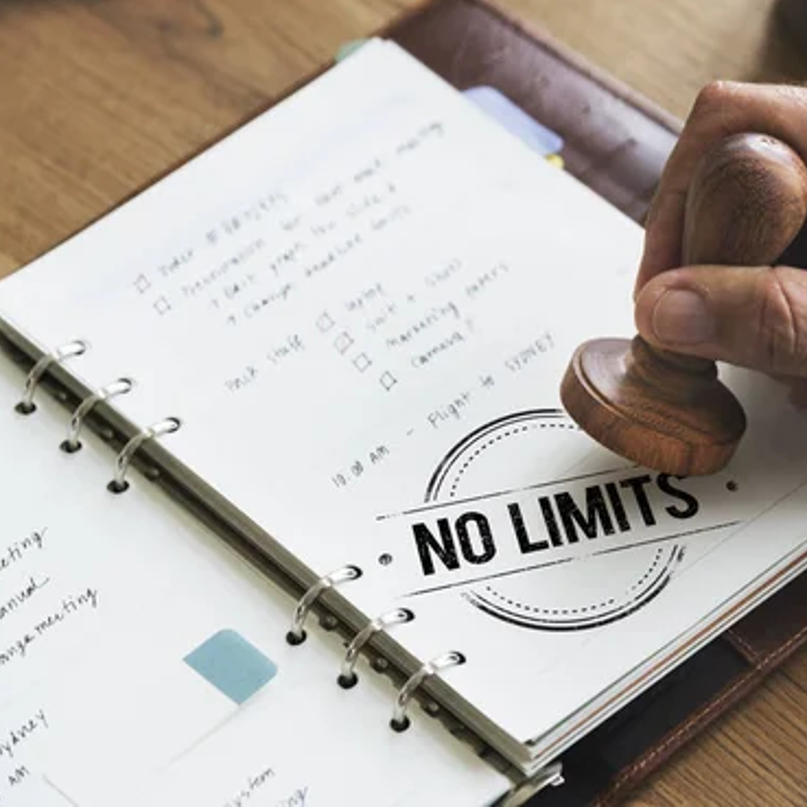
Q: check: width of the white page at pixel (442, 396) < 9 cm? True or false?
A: false
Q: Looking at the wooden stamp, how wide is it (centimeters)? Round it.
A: 4
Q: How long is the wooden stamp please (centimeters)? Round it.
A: 9
